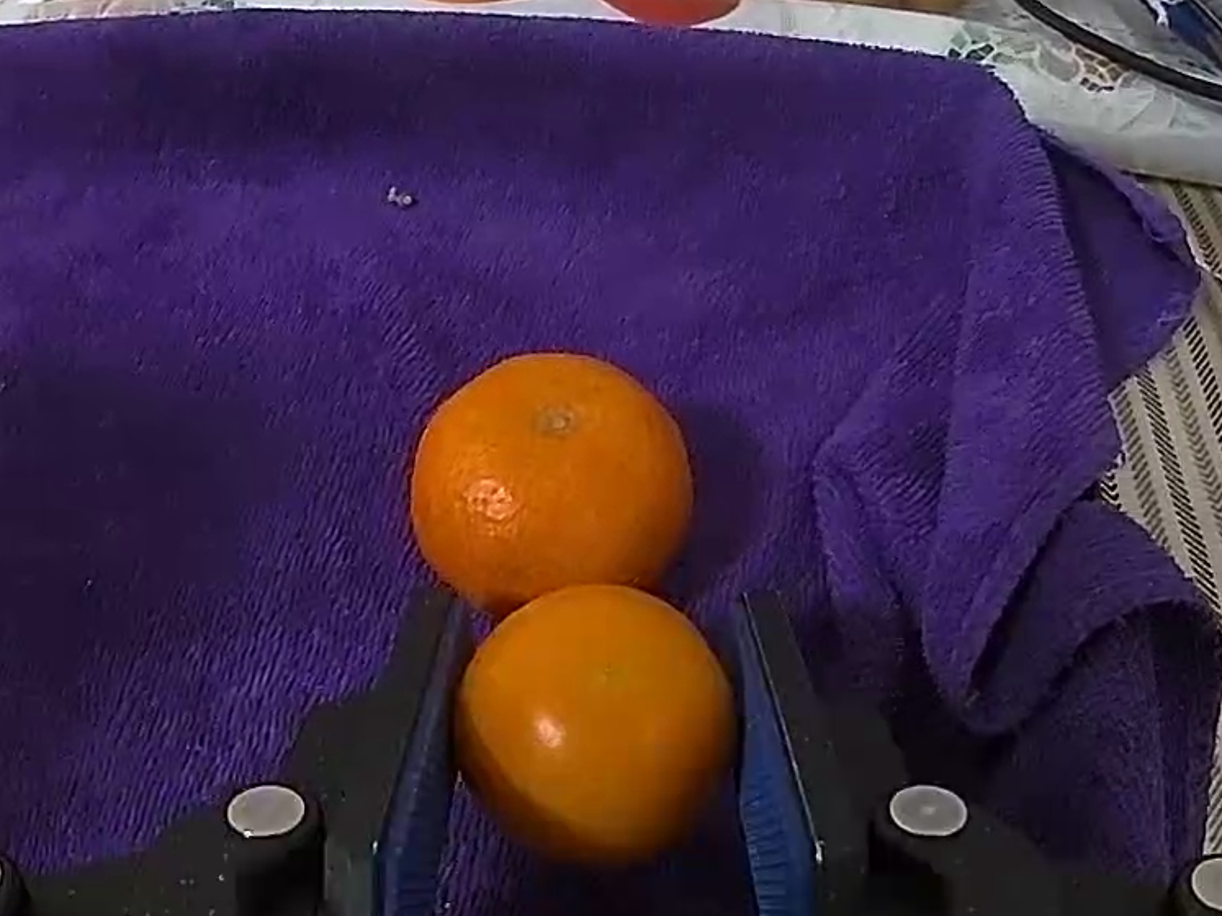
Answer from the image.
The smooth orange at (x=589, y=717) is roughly 2.8 centimetres across.
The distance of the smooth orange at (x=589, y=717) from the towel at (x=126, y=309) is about 14.5 centimetres.
